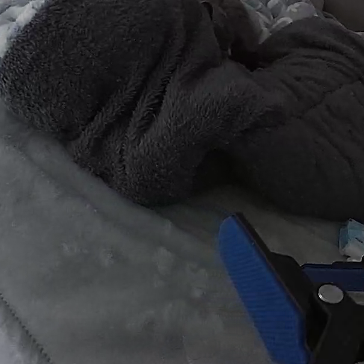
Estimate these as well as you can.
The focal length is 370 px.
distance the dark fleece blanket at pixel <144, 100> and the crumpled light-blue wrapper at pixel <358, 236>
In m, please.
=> 0.277 m.
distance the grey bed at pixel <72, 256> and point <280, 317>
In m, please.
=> 0.200 m.
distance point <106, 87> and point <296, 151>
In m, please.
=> 0.185 m.
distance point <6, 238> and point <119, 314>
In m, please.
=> 0.102 m.
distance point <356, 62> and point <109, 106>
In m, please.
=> 0.431 m.
